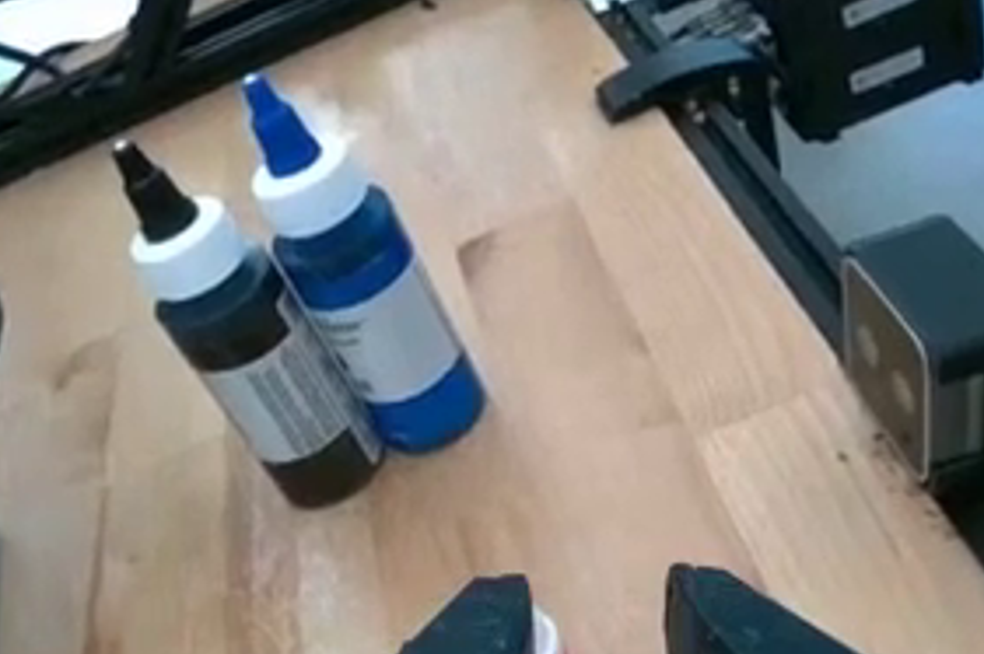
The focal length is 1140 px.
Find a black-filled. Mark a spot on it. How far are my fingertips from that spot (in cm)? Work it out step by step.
Where the fingertips would meet: at (587, 599), depth ≈ 11.0 cm
Black-filled: at (250, 358), depth ≈ 30.1 cm
Ahead = object depth - fingertip depth = 30.1 - 11.0 = 19.1 cm
Right of the fingertips ≈ -7.1 cm
Down from the fingertips ≈ -3.0 cm
Straight-line distance = √(ahead² + right² + down²) = √(19.1² + (-7.1)² + (-3.0)²) = 20.6 cm
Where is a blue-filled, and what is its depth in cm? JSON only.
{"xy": [369, 302], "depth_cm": 30.9}
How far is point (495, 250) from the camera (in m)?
0.408
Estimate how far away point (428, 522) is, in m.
0.321
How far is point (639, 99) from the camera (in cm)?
43.4
